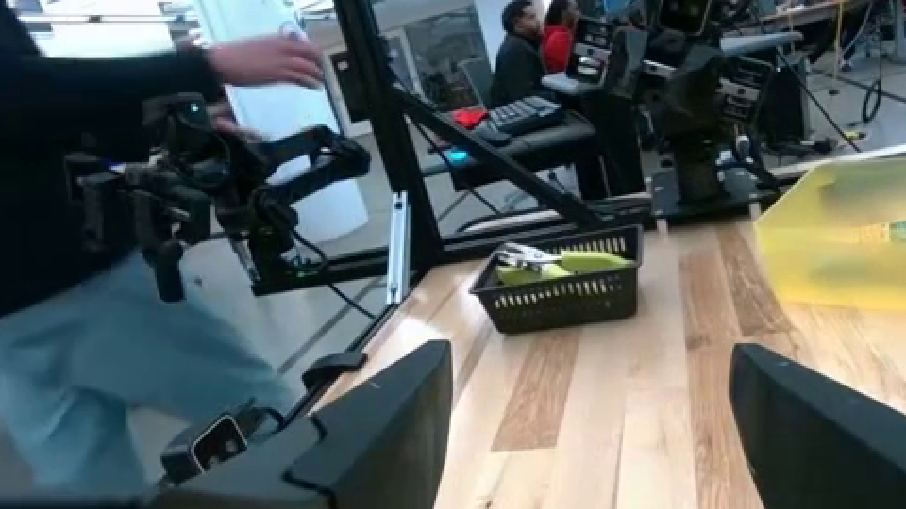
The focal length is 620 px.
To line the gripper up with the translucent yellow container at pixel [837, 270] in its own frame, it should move 22.2cm right and 11.6cm down.
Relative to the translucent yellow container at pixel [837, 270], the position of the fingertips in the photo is lower.
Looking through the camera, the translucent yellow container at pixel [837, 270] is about 47.2cm away.
